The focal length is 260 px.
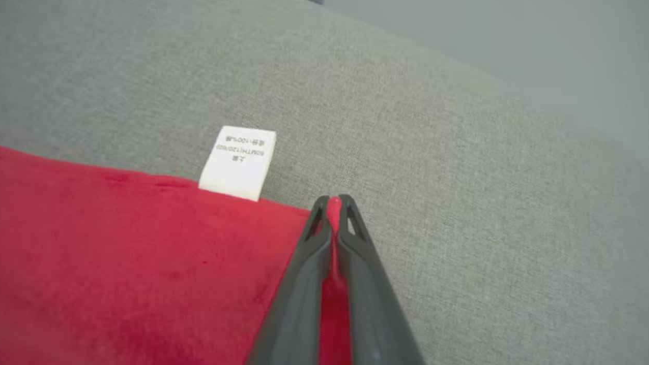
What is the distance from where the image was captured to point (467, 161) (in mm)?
196

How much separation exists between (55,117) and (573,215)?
14.86 inches

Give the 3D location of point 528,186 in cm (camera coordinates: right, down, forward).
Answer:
(16.1, 0.3, 19.8)

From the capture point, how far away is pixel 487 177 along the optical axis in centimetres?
19.4

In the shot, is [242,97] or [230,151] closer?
[230,151]

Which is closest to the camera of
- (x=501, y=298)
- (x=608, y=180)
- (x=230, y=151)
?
(x=230, y=151)

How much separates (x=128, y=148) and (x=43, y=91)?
77 mm

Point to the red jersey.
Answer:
[123, 256]

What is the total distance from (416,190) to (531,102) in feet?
0.574

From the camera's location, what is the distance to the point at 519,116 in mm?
230

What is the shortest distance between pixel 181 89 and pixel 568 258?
11.93 inches

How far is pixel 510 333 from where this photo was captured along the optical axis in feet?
0.503

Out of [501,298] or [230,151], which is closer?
[230,151]

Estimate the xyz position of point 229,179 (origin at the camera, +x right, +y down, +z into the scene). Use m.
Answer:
(-0.040, -0.001, 0.108)

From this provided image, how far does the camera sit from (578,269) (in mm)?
179

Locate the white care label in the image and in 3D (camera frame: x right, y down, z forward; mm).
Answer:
(239,161), at (-37, -9, 110)

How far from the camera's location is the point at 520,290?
165mm

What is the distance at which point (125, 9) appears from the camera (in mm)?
197

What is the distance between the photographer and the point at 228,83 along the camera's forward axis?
0.602 feet
